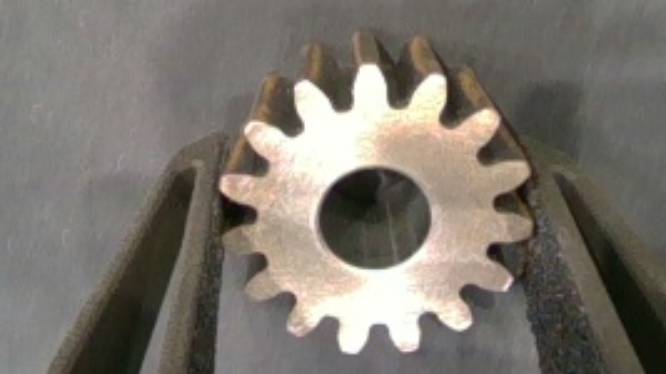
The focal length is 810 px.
(1) Range to the spot at x=98, y=235?
Solution: Approx. 13.7 centimeters.
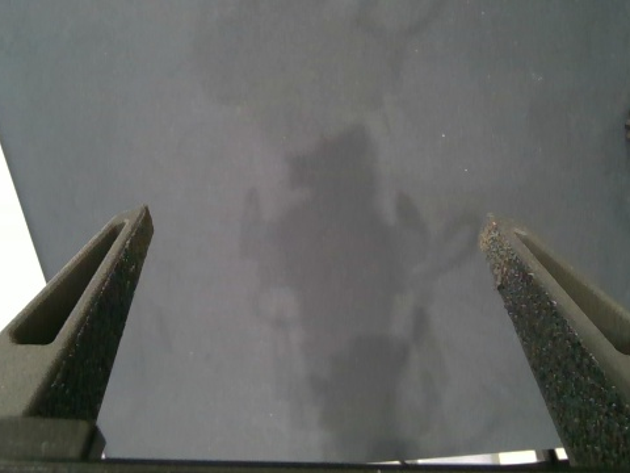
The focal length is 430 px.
(2) Range to the spot at x=215, y=154?
Solution: Approx. 30.3 centimeters.
